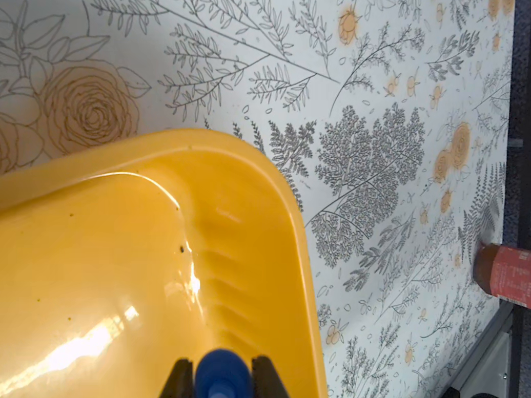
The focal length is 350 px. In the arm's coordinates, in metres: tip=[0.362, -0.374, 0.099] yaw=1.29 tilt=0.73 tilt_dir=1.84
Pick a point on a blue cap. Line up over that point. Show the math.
Blue cap: pixel (220, 391)
Spot straight below the gripper: (118, 283)
Error right in the picture ≈ -0.009 m (measured parallel to the ground, though from here the point appears right of the landing spot)
Error up in the picture ≈ 0.005 m (measured parallel to the ground, though from here the point appears below the landing spot)
Picture right, in the arm's axes = (cos(yaw), sin(yaw)) = (cos(1.29), sin(1.29)) = (0.277, 0.961)
Picture up, in the arm's axes = (-sin(yaw), cos(yaw)) = (-0.961, 0.277)
Move = error right × picture right + error up × picture up = -0.009 × (0.277, 0.961) + 0.005 × (-0.961, 0.277) = (-0.007, -0.007) m
Target = tip + move = (0.362, -0.374) + (-0.007, -0.007) = (0.355, -0.381) m
Distance to move = √((-0.007)² + (-0.007)²) = 0.010 m
Already lined up (within 0.02 m)? 0.010 < 0.02, so yes
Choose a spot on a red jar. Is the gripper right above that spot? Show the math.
Red jar: pixel (520, 278)
Spot straight below the gripper: (118, 283)
Error right in the picture ≈ 0.422 m
Error up in the picture ≈ -0.088 m
Picture right, in the arm's axes = (cos(yaw), sin(yaw)) = (cos(1.29), sin(1.29)) = (0.277, 0.961)
Picture up, in the arm's axes = (-sin(yaw), cos(yaw)) = (-0.961, 0.277)
Move = error right × picture right + error up × picture up = 0.422 × (0.277, 0.961) + (-0.088) × (-0.961, 0.277) = (0.201, 0.381) m
Target = tip + move = (0.362, -0.374) + (0.201, 0.381) = (0.563, 0.007) m
Distance to move = √(0.201² + 0.381²) = 0.431 m
Lined up (within 0.02 m)? 0.431 ≥ 0.02, so no
